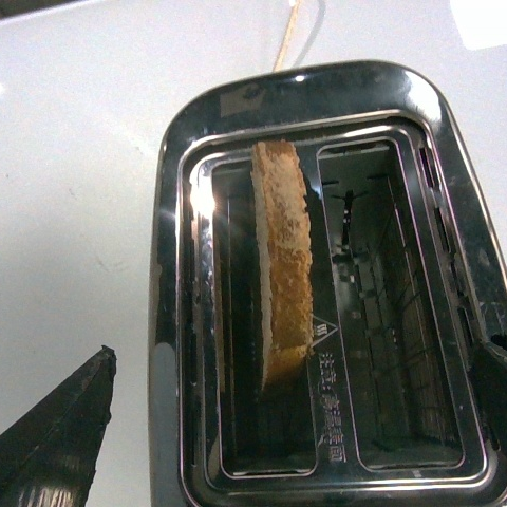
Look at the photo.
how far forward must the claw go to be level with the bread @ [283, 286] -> Something like 4.8 centimetres.
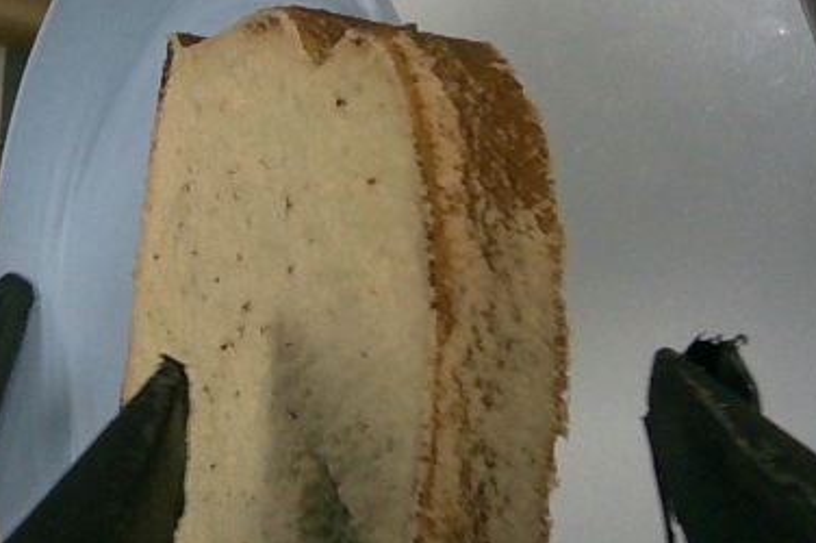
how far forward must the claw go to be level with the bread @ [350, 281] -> Something like 0.6 centimetres.
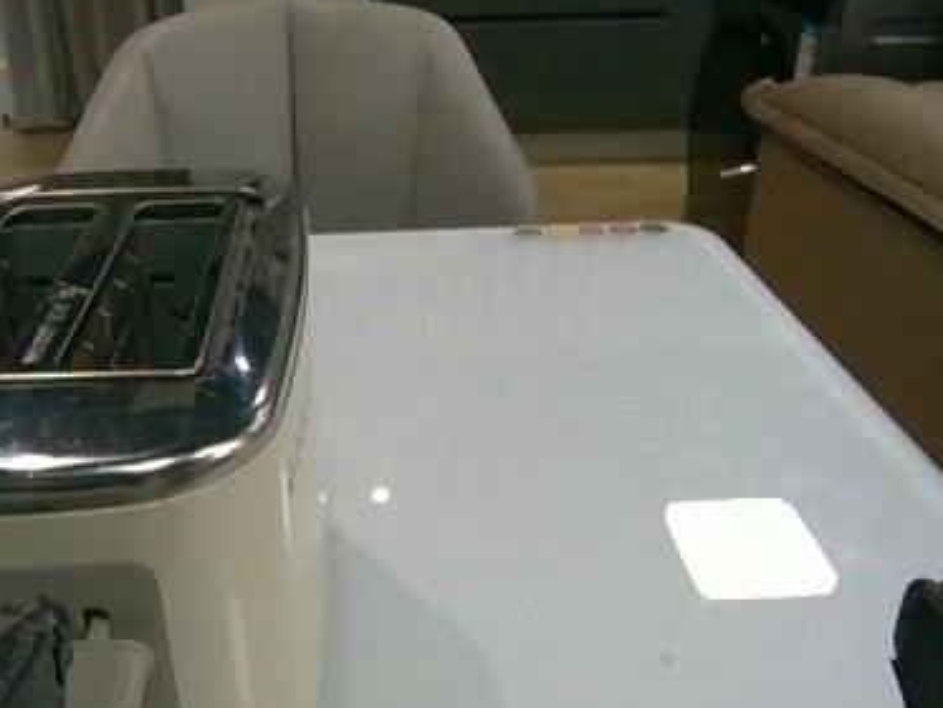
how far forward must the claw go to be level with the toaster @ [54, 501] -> Something like 13.0 centimetres.
